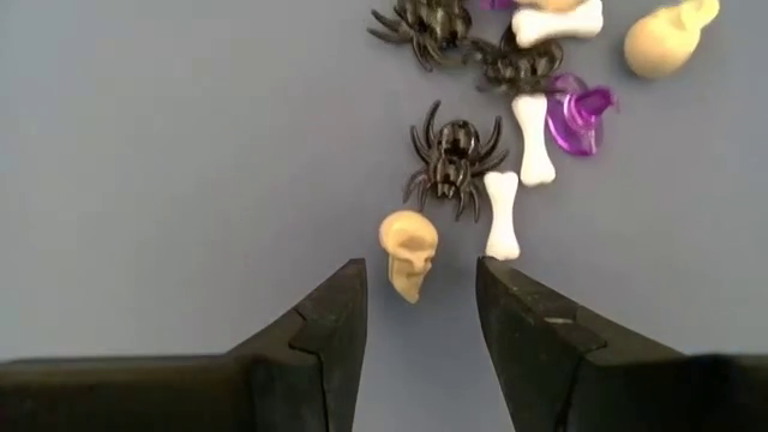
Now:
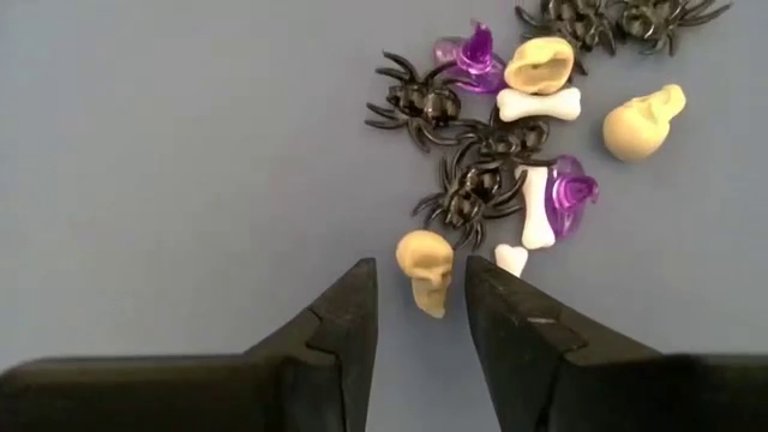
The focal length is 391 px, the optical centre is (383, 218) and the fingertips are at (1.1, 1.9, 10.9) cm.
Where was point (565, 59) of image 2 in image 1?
out of view
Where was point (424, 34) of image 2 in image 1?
out of view
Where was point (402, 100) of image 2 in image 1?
[410, 13]
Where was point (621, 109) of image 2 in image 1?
[646, 20]
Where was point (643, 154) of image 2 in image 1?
[669, 68]
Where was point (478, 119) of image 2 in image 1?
[488, 40]
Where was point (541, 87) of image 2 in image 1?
[559, 2]
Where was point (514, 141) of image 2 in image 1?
[523, 65]
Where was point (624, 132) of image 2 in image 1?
[648, 44]
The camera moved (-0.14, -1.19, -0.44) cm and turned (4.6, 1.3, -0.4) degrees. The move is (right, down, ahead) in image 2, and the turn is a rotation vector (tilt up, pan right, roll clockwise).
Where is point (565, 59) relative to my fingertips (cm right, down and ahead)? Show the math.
In image 1: out of view, so can't triangulate
Depth ≈ 10.9 cm
Right of the camera = (x - centre x) × depth / focal length = (565 - 383) × 10.9 / 391 = 5.1 cm
Down from the camera = (y - centre y) × depth / focal length = (59 - 218) × 10.9 / 391 = -4.4 cm
From the fingertips = (right, down, depth) - fingertips = (5.1, -4.4, 10.9) - (1.1, 1.9, 10.9) = (4.0, -6.3, 0.0) cm
Between the fingers? no
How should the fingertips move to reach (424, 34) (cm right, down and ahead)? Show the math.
In image 1: out of view, so can't triangulate
Depth ≈ 12.2 cm
Right of the camera = (x - centre x) × depth / focal length = (424 - 383) × 12.2 / 391 = 1.3 cm
Down from the camera = (y - centre y) × depth / focal length = (34 - 218) × 12.2 / 391 = -5.7 cm
From the fingertips = (right, down, depth) - fingertips = (1.3, -5.7, 12.2) - (1.1, 1.9, 10.9) = (0.2, -7.6, 1.3) cm
Between the fingers? no
